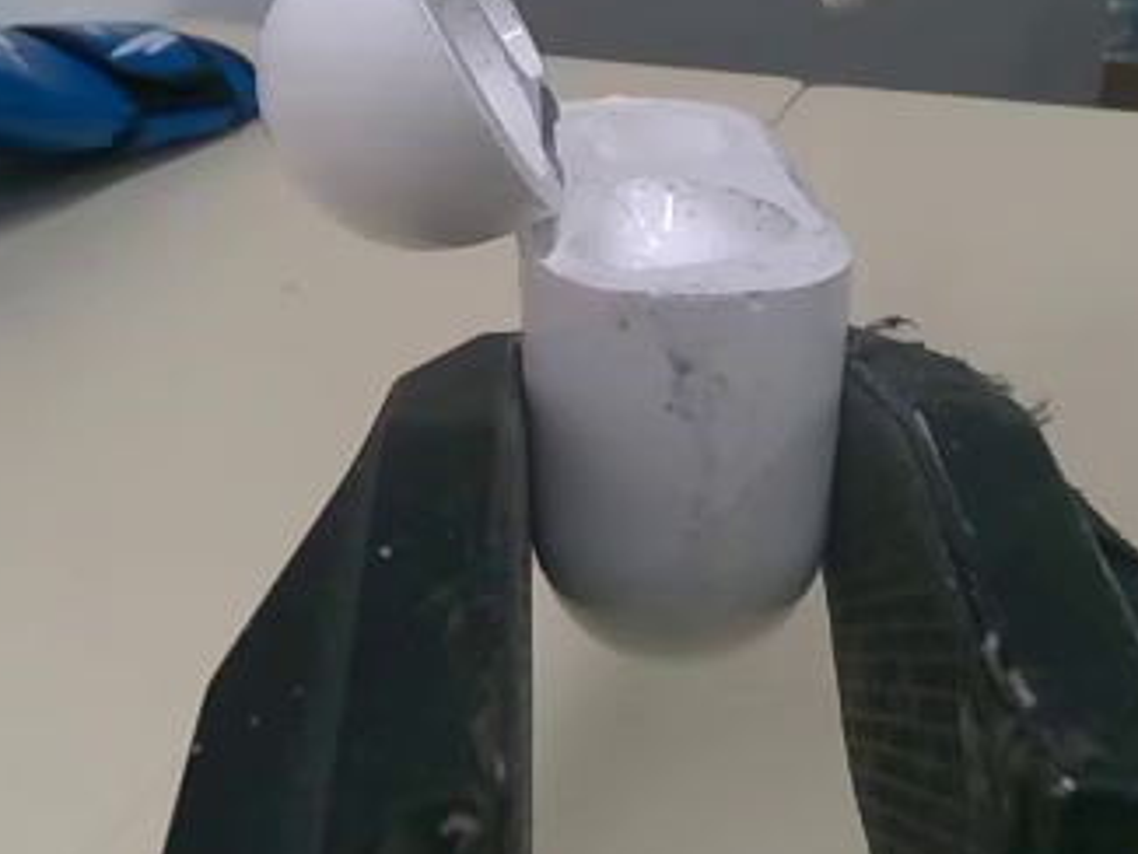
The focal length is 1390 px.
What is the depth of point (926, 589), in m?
0.070
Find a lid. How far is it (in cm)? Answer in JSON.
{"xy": [400, 71], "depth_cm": 8.7}
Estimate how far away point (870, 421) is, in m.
0.082
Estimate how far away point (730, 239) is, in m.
0.084
